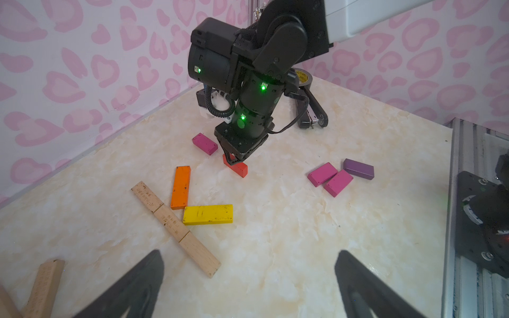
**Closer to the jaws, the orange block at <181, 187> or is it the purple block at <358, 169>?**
The orange block

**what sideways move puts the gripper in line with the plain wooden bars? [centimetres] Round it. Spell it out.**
Left by fifteen centimetres

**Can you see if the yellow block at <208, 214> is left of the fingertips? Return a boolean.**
True

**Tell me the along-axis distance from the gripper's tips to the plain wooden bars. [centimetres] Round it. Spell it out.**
Eighteen centimetres

